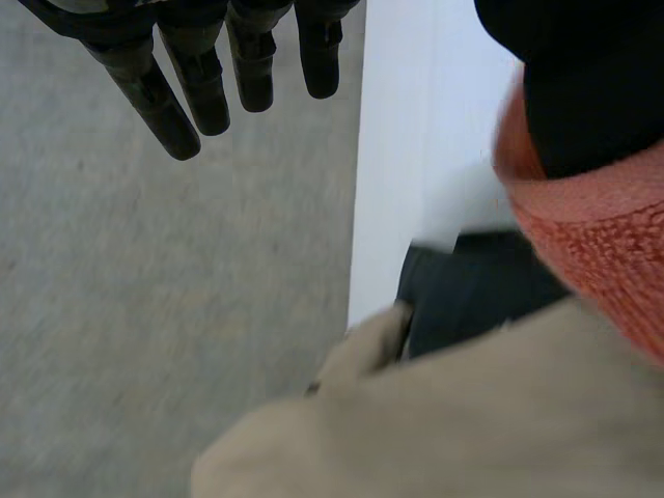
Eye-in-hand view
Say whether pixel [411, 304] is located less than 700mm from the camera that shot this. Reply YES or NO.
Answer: YES.
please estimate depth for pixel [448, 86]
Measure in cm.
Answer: ~33.7cm.
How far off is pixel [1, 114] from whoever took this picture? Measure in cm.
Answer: ~41.0cm.
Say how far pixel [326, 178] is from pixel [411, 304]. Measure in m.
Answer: ~0.272m.
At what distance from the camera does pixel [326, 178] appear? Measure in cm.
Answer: ~52.6cm.
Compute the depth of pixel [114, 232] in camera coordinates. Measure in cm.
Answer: ~44.6cm.
